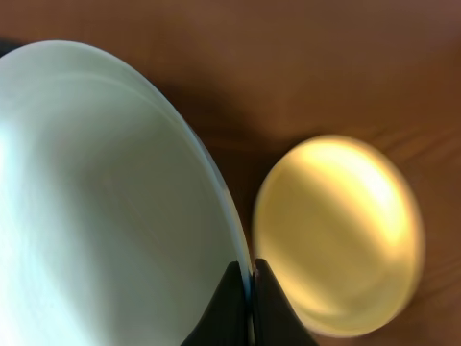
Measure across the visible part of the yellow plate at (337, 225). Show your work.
Physical size ~ 19.0 cm
Edges: (287, 154), (396, 314)
Size in the image = sqrt((396 - 287)**2 + (314 - 154)**2) = 194 px
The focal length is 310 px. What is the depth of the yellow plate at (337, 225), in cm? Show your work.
Distance = focal length * physical size / size in the image = 310 * 19.0 / 194 = 30.4 cm
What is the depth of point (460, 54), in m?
0.472
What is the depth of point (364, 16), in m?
0.431
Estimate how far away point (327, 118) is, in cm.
36.0
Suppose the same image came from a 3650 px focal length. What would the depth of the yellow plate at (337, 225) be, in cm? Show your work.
Distance = focal length * physical size / size in the image = 3650 * 19.0 / 194 = 357.5 cm
